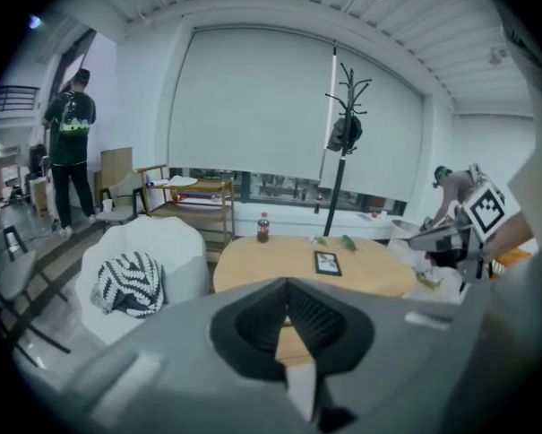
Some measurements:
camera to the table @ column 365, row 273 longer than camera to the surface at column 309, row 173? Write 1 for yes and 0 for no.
0
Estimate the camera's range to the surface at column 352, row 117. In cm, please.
72.3cm.
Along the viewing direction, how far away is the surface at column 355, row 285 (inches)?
The surface at column 355, row 285 sits about 17.1in away.
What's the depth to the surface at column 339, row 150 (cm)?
Maybe 90.3cm.
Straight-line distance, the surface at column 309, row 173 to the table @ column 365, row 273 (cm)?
Roughly 111.5cm.
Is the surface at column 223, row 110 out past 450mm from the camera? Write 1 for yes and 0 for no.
1
